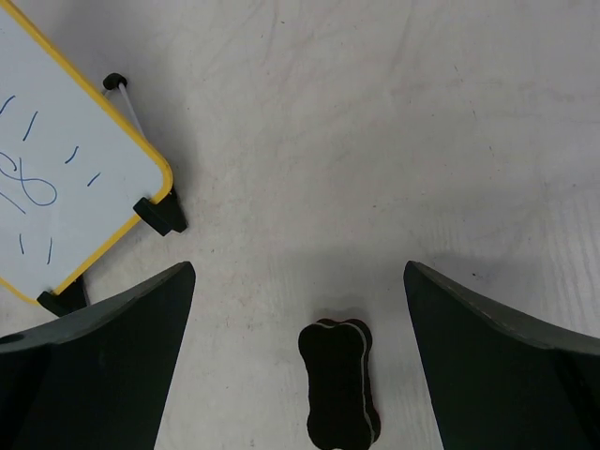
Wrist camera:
### Tell me the distance from the viewpoint to the spot at column 392, row 347. Use cm. Return JSON.
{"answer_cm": 20.9}

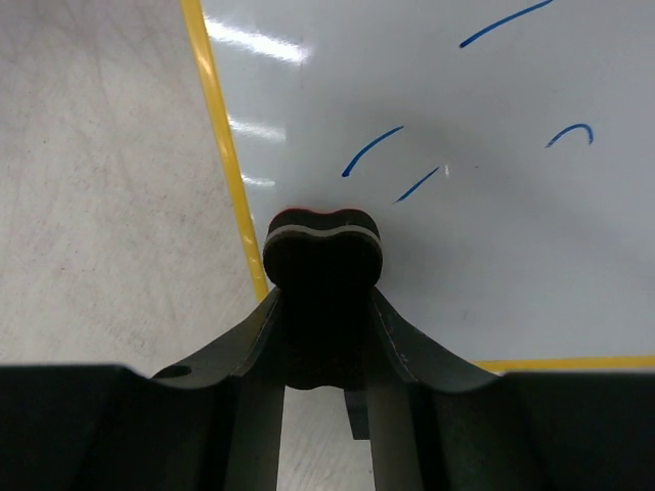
### Tell me the distance from the viewpoint to the spot at column 603, row 152. Use cm. Return JSON.
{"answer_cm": 11.6}

